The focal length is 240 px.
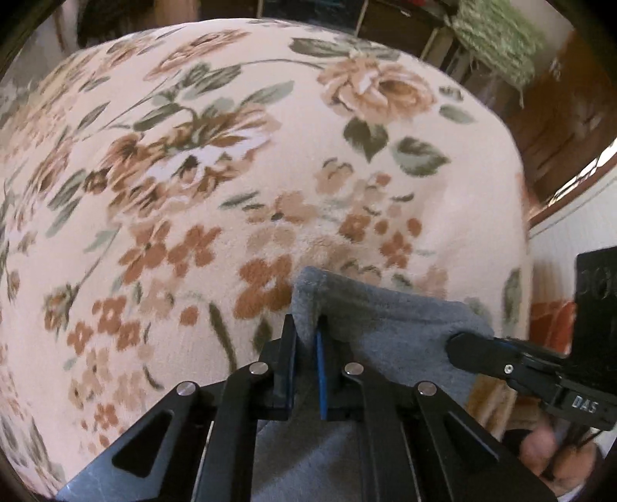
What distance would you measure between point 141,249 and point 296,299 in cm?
11.3

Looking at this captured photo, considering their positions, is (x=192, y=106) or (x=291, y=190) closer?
(x=291, y=190)

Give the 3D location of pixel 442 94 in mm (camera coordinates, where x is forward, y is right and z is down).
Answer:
(224, 187, -228)

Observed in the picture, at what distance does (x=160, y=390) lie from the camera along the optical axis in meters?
0.108

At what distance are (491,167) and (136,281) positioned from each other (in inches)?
13.77

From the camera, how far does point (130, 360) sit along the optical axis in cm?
11.1

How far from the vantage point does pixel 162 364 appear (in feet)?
0.374

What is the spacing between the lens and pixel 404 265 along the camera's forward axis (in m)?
0.148

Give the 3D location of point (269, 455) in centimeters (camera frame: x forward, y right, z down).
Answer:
(9.6, -1.9, 10.5)

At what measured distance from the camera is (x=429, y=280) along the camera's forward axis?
0.146m

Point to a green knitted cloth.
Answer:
(497, 39)

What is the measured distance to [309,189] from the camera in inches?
6.15

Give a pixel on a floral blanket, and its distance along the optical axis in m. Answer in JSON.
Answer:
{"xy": [231, 173], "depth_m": 0.156}

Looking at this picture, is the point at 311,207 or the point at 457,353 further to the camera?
the point at 311,207

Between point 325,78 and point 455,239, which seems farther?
point 325,78

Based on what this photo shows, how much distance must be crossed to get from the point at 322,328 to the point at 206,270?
0.077m

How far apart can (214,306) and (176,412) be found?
0.079 m

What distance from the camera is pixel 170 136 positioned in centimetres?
16.8

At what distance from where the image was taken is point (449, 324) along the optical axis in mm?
121
